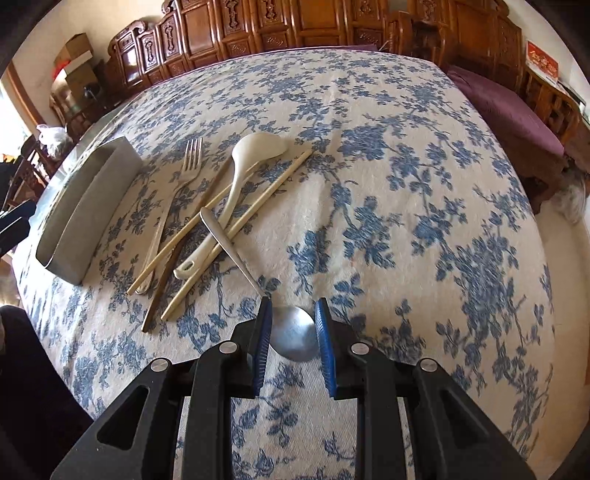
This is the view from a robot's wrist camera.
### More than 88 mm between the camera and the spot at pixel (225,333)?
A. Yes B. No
A

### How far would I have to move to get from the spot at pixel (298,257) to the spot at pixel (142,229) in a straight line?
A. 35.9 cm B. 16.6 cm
B

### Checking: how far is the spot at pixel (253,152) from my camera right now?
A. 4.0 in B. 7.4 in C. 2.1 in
B

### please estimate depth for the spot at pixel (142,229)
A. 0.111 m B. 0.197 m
B

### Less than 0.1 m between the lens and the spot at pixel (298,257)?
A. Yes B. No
B

